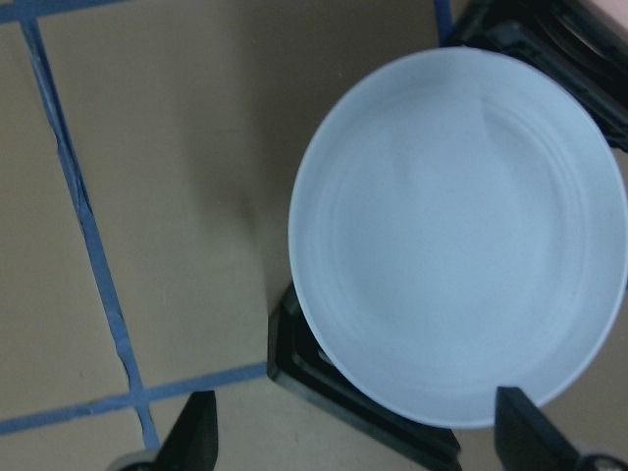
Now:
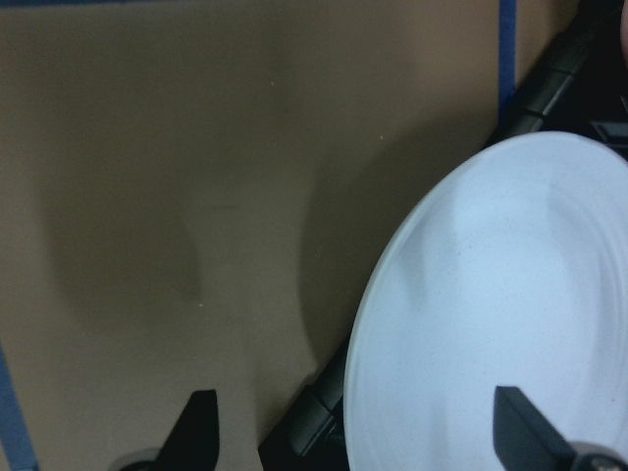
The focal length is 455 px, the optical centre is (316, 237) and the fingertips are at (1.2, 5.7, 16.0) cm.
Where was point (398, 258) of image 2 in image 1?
[329, 155]
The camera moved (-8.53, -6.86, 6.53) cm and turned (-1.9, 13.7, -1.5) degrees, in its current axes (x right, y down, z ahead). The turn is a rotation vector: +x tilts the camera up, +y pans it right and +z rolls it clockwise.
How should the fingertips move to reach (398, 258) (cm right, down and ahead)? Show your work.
Match in image 1: (329, 155)
Lens distortion: small
Corrected for the turn = (329, 155) rotated by (1.9, -13.7, 1.5) degrees = (221, 136)
Disparity in x = 221 - 398 = -177 px
Pixels from centre = 221 - 316 = -95 px
Depth = (focal length * move right - pixels from centre * move ahead) / disparity = (455 * (-8.53) - (-95) * 6.53) / (-177) = (-3881.15 - (-620.35)) / (-177) = -3260.8 / (-177) = 18.4 cm
Right of the camera = (x - centre x) * depth / focal length = (398 - 316) * 18.4 / 455 = 3.3 cm
Down from the camera = (y - centre y) * depth / focal length = (258 - 237) * 18.4 / 455 = 0.8 cm
Offset = (right, down, depth) - fingertips = (3.3, 0.8, 18.4) - (1.2, 5.7, 16.0) = (2.1, -4.9, 2.4) cm
Between the fingers? no
